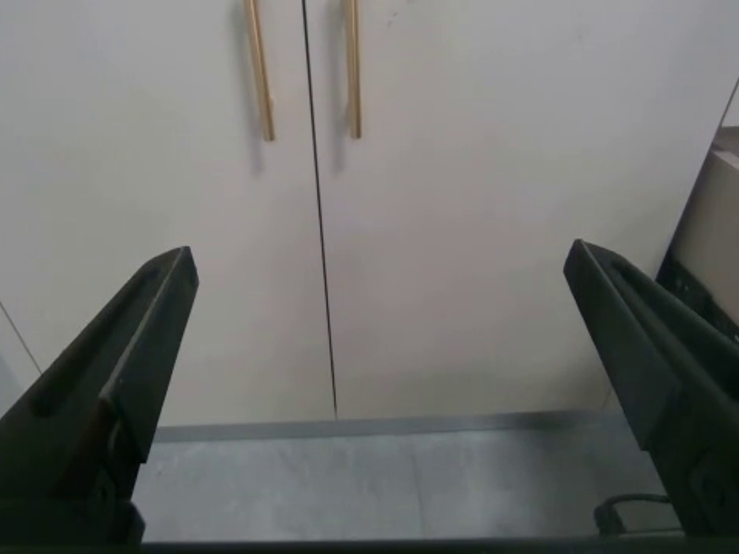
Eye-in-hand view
est. distance point (661, 142) to point (533, 519) (centimeters): 55.3
point (533, 519) camera depth (centimeters): 75.8
lens-to-point (273, 126) distance (centimeters): 44.3
camera range to point (661, 142) (centimeters): 50.9
camera depth of point (219, 206) (centimeters): 51.8
3D distance between point (313, 65) and point (705, 30) (centimeters): 33.7
deeper object, point (313, 65) vs point (550, 154): point (550, 154)
straight-line distance point (219, 206) to point (273, 126) (centimeters): 11.9
